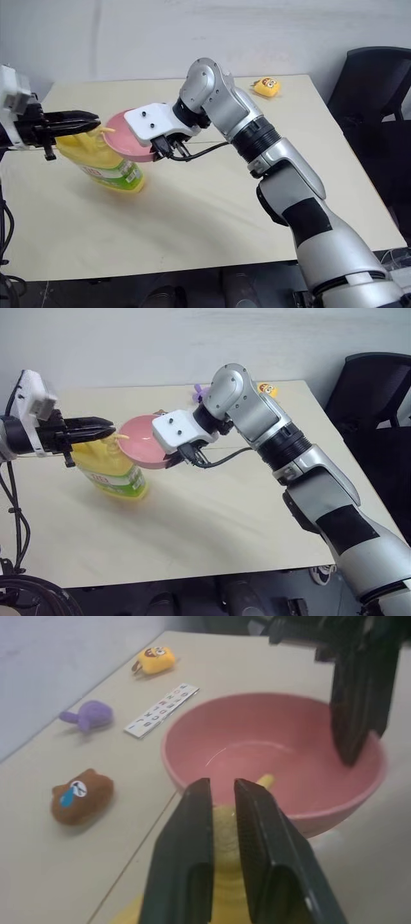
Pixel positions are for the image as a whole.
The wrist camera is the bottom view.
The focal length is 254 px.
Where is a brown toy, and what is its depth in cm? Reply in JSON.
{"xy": [82, 797], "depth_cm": 36.9}
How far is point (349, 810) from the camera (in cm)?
13.1
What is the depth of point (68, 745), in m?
0.529
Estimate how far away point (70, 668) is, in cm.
61.0
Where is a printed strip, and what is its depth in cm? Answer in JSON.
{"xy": [162, 710], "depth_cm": 54.3}
